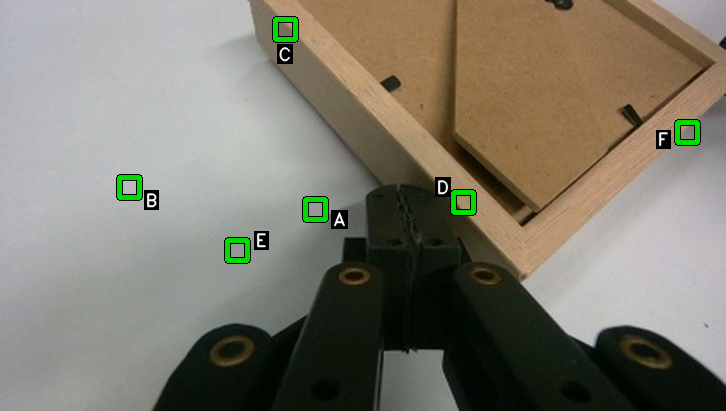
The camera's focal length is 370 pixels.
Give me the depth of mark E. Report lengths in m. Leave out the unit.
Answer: 0.113
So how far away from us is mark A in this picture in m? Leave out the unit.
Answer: 0.121
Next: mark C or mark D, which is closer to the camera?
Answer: mark D
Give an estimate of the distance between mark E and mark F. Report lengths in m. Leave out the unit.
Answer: 0.182
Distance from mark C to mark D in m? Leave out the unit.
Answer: 0.074
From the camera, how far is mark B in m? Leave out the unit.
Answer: 0.119
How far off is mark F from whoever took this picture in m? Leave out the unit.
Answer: 0.151
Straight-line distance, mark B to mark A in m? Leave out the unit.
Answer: 0.060
